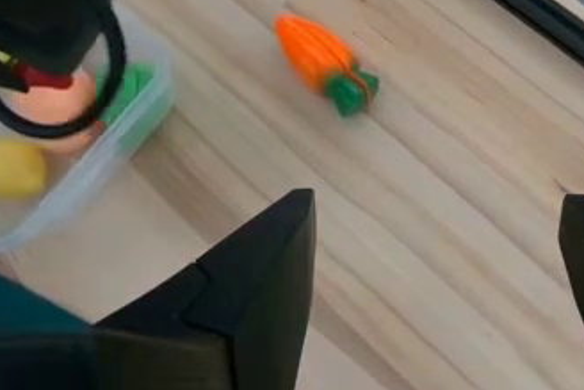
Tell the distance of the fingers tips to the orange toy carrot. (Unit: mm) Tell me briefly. Estimated at 305 mm.
